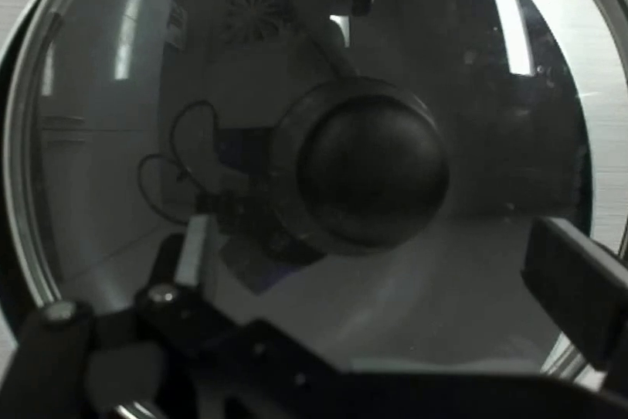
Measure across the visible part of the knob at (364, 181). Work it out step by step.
Physical size ≈ 4.6 cm
Edge pixels: (323, 223), (424, 122)
Apparent size = √((424 - 323)² + (223 - 122)²) = 143 px
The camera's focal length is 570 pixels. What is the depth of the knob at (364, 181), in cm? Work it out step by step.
Depth = focal length × physical size / apparent size = 570 × 4.6 / 143 = 18.3 cm
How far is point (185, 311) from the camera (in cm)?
11.0
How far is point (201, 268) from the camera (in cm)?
12.8
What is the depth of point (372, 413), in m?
0.078
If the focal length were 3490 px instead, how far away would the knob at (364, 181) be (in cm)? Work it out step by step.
Depth = focal length × physical size / apparent size = 3490 × 4.6 / 143 = 112.3 cm
